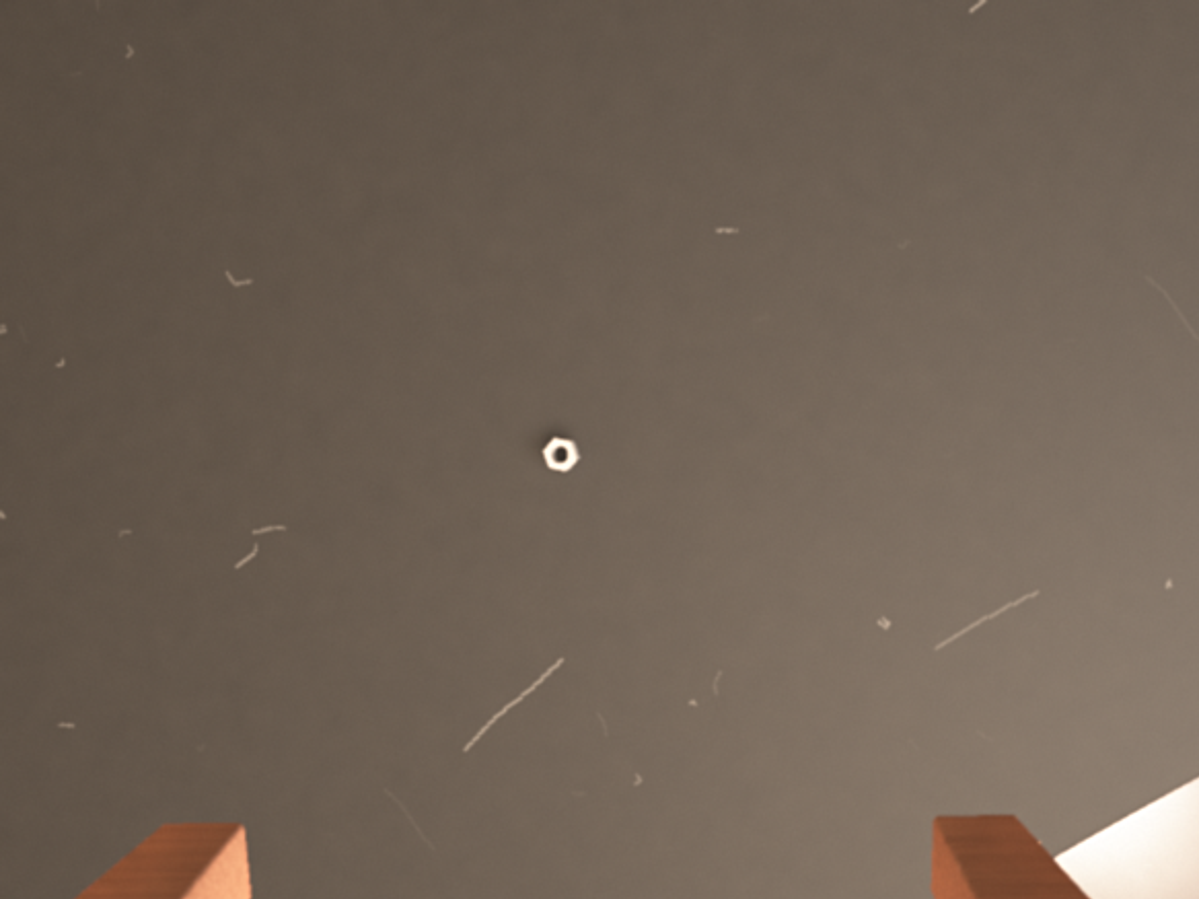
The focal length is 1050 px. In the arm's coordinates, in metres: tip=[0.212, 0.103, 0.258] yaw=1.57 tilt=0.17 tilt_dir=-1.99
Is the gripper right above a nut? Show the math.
Nut: pixel (552, 453)
Where the gripper would land: (753, 531)
Offset right in the image ≈ -0.067 m
Offset up in the image ≈ 0.027 m
Image right, in the arm's axes = (cos(yaw), sin(yaw)) = (cos(1.57), sin(1.57)) = (0.001, 1.000)
Image up, in the arm's axes = (-sin(yaw), cos(yaw)) = (-1.000, 0.001)
Move = offset right × image right + offset up × image up = -0.067 × (0.001, 1.000) + 0.027 × (-1.000, 0.001) = (-0.027, -0.067) m
Goal = tip + move = (0.212, 0.103) + (-0.027, -0.067) = (0.185, 0.036) m
Length of the move = √((-0.027)² + (-0.067)²) = 0.072 m
Lined up (within 0.02 m)? 0.072 ≥ 0.02, so no
